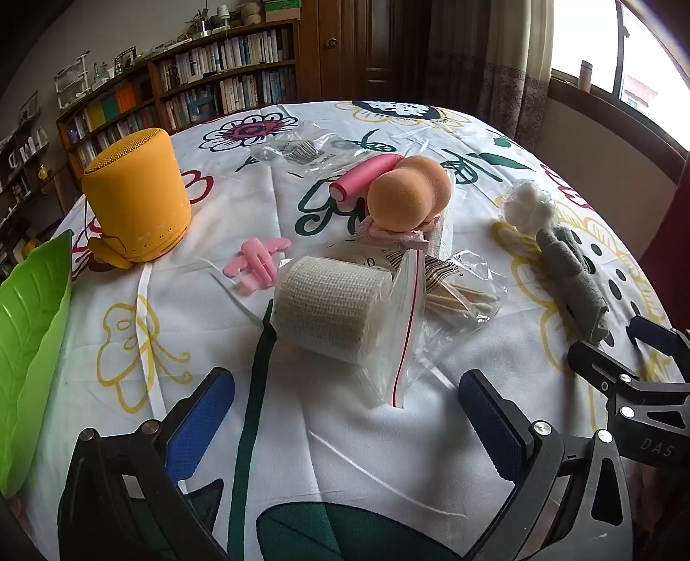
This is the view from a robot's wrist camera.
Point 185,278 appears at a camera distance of 14.3 cm.
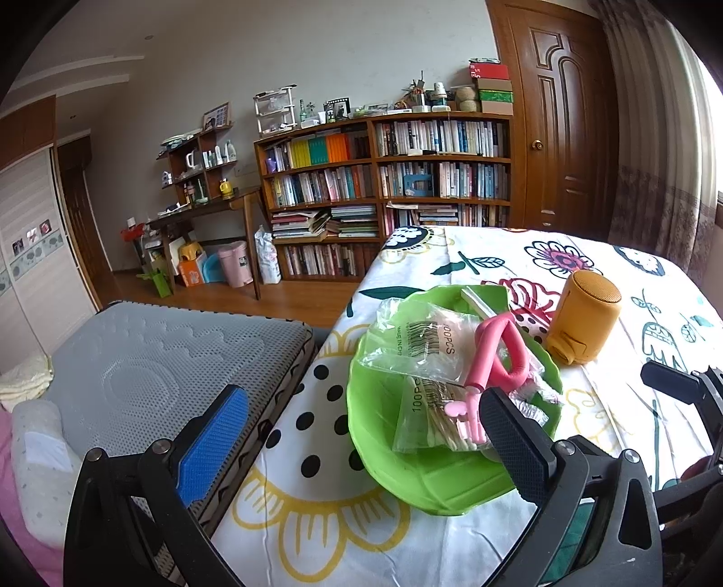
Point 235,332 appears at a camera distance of 90.3 cm.
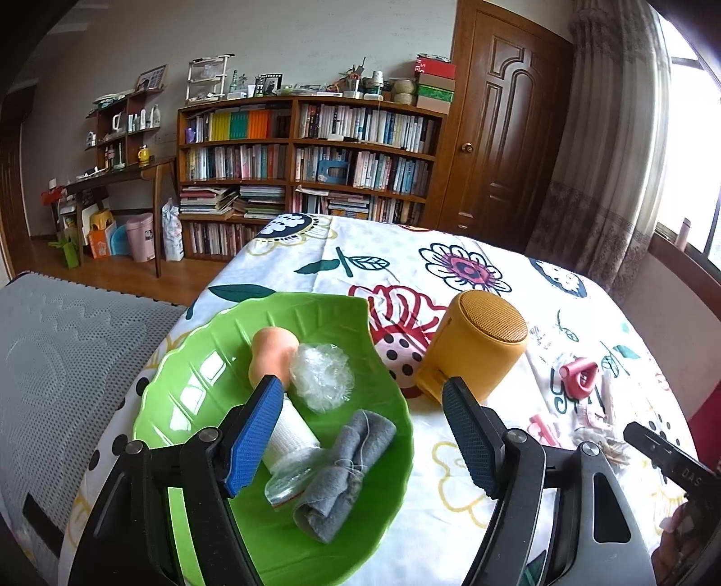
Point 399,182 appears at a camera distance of 146.8 cm.
